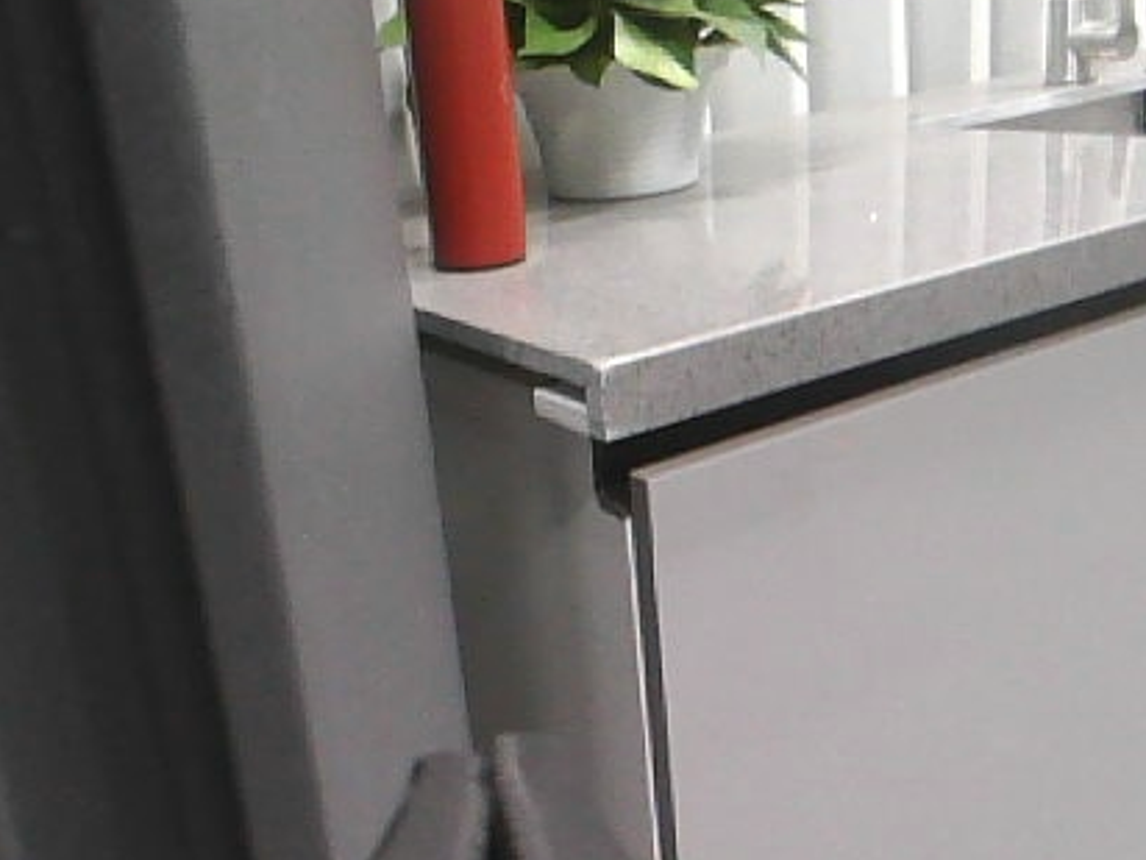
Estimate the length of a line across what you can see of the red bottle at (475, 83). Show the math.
Actual size ≈ 7.2 cm
Edge pixels: (414, 90), (514, 80)
Size in pixels = √((514 − 414)² + (90 − 80)²) = 100 px
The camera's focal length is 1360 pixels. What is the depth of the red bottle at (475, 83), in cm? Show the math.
Depth = focal length × actual size / size in pixels = 1360 × 7.2 / 100 = 97.9 cm
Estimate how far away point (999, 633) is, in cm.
100.3
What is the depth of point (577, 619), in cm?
85.7
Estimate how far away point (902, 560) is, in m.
0.93
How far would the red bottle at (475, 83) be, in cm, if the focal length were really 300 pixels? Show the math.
Depth = focal length × actual size / size in pixels = 300 × 7.2 / 100 = 21.6 cm
